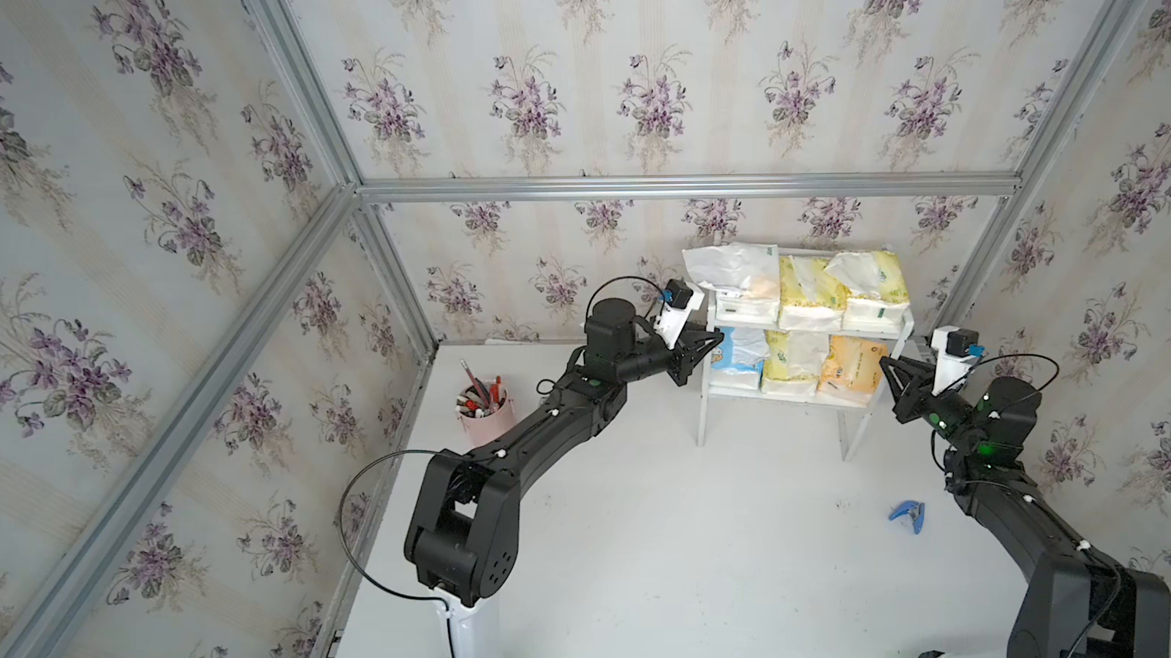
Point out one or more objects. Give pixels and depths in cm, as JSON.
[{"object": "red pencil", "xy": [477, 382], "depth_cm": 99.4}]
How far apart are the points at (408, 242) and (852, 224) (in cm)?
87.9
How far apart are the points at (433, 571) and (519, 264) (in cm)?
74.3
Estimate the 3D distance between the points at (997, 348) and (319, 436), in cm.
126.2
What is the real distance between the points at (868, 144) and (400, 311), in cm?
98.3
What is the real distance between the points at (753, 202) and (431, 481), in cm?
78.9
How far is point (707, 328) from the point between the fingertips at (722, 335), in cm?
3.4
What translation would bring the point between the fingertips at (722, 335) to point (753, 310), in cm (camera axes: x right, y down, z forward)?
3.8, -3.1, -5.7
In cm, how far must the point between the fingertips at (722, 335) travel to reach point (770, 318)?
8.3
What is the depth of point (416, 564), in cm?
52.5
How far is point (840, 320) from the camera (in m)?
0.762
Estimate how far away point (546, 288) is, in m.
1.159
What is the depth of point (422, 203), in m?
0.998
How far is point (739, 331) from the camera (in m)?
0.933
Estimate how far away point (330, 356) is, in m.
0.918
